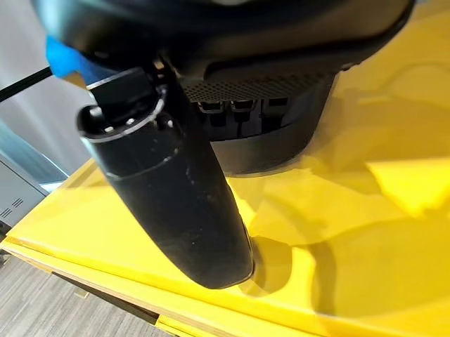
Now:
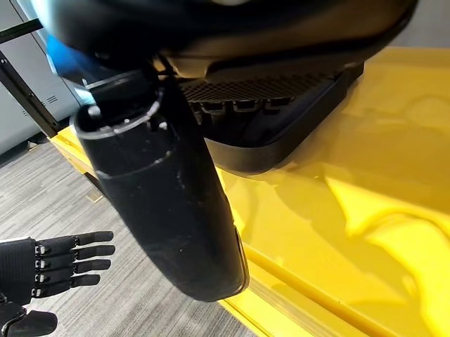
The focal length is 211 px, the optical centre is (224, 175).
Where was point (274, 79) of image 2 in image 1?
on the gripper
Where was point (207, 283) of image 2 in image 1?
on the gripper
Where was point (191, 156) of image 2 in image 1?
on the gripper
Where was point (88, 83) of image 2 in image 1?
on the gripper
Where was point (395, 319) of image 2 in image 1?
out of view
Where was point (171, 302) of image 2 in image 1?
out of view
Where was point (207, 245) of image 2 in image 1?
on the gripper
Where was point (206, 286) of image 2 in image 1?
on the gripper
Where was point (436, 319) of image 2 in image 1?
out of view
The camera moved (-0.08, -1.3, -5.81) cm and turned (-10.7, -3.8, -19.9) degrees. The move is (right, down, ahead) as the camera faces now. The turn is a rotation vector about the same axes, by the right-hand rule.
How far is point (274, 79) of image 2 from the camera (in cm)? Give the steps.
In image 1: it moves with the camera, so can't triangulate
Depth by eye ≈ 6.2 cm
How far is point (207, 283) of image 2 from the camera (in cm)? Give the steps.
In image 1: it moves with the camera, so can't triangulate
Depth by eye ≈ 8.0 cm
